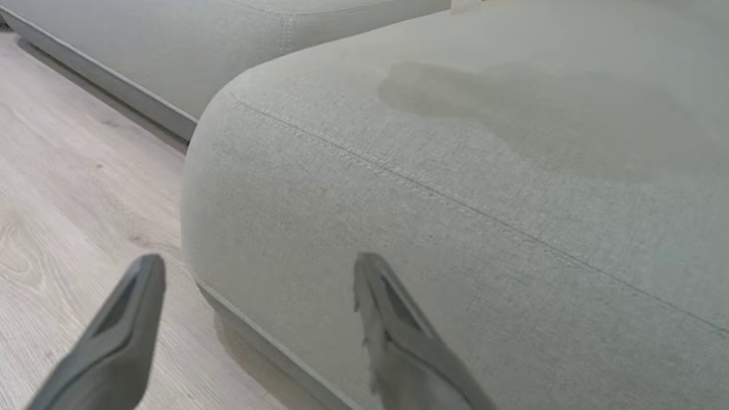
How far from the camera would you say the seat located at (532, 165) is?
39.5cm
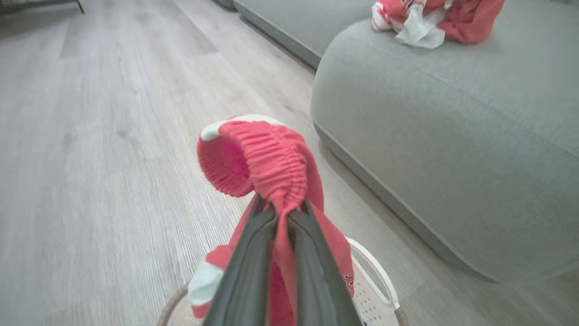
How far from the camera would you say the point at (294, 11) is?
93.7cm
